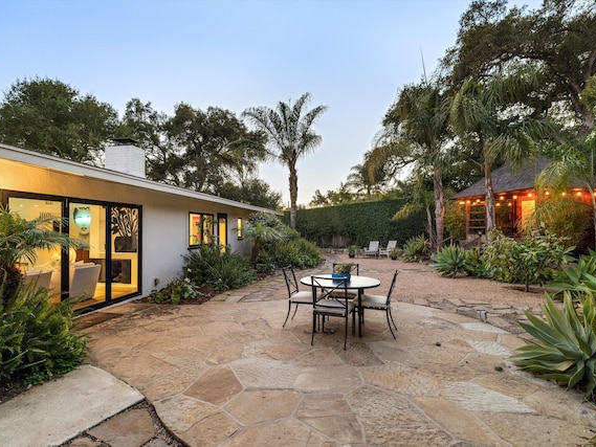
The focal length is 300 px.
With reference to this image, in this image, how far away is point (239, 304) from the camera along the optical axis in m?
6.17

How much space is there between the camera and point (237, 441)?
2.12m

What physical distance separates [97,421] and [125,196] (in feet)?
16.3

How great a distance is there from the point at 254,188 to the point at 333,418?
69.1 feet

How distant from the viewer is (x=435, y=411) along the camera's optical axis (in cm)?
250

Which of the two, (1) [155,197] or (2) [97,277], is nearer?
(2) [97,277]

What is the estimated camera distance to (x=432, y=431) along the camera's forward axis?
7.38 ft

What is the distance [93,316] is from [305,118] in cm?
1226

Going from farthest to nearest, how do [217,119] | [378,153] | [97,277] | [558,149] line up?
[217,119] → [378,153] → [558,149] → [97,277]

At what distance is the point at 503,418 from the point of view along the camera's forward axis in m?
2.42

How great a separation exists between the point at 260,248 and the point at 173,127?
1453 centimetres

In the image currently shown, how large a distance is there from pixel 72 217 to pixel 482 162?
12.3 meters

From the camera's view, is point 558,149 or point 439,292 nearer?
point 439,292

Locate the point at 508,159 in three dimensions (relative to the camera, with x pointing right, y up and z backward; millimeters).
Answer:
(6087, 1855, -9003)

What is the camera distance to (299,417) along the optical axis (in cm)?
241

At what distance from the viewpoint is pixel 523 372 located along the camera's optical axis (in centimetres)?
324

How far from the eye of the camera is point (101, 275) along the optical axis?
20.5 feet

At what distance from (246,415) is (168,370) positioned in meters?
1.26

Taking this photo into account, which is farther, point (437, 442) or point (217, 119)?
point (217, 119)

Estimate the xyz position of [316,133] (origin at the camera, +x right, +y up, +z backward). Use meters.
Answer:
(0.91, 4.43, -15.00)

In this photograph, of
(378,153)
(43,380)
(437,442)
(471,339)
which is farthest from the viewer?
(378,153)

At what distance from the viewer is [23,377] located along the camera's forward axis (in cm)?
288

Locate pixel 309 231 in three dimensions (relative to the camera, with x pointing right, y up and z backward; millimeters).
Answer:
(696, -516, -19073)
